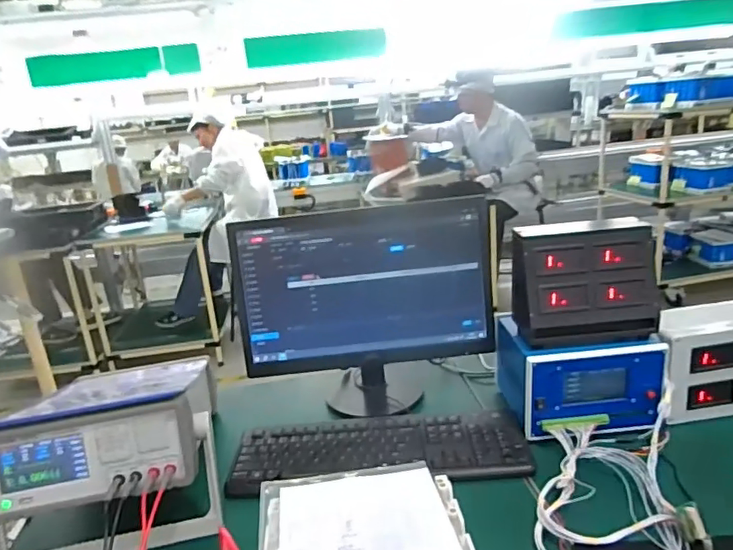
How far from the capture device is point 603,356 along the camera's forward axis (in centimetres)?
79.2

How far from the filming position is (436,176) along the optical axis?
280.1cm

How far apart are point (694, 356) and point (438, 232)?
1.383 ft

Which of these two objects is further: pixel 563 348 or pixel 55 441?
pixel 563 348

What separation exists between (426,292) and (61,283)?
7.433 feet

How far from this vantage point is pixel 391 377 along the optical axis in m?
1.055

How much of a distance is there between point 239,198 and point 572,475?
2.420 meters

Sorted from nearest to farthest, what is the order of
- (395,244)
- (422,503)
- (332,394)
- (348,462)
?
(422,503)
(348,462)
(395,244)
(332,394)

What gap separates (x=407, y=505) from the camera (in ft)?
1.599

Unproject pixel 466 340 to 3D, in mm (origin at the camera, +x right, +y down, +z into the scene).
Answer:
(173, 113, 932)

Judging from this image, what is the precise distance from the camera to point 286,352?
0.925m

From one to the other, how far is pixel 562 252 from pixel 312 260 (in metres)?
0.397

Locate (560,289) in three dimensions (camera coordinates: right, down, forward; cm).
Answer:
(27.8, 2.1, 77.5)

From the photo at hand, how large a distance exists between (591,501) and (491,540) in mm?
143

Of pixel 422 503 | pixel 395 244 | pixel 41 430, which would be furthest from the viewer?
pixel 395 244

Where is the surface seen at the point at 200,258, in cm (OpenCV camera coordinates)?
(-81.5, -7.9, 262.8)

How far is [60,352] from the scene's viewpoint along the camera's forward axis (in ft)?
8.440

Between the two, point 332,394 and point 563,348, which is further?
point 332,394

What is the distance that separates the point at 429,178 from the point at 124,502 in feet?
7.935

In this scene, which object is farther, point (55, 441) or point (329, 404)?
point (329, 404)

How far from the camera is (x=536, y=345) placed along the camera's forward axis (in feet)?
2.594

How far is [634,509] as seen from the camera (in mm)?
665

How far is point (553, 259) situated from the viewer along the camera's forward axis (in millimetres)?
786
